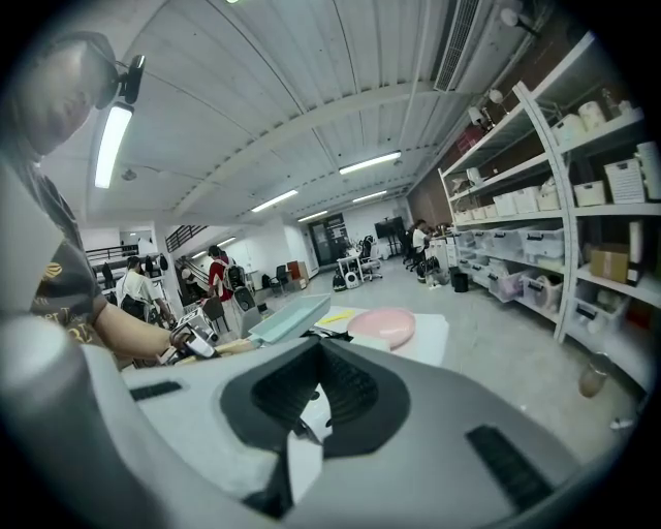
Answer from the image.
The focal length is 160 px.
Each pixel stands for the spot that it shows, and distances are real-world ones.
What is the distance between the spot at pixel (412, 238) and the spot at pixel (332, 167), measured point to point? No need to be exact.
283 centimetres

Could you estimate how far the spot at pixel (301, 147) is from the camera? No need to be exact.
228 centimetres

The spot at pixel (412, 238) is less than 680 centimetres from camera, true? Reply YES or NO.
YES

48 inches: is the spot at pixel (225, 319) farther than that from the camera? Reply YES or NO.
YES

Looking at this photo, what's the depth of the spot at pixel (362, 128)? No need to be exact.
207 centimetres

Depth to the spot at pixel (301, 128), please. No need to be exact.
164 centimetres

